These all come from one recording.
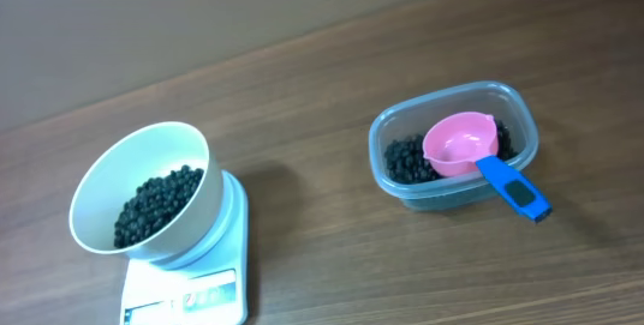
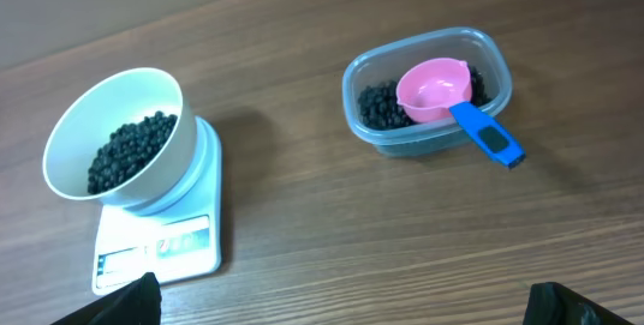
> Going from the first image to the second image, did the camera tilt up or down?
Down
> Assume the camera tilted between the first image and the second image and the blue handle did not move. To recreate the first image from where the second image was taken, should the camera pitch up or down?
Up
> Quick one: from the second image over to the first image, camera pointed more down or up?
Up
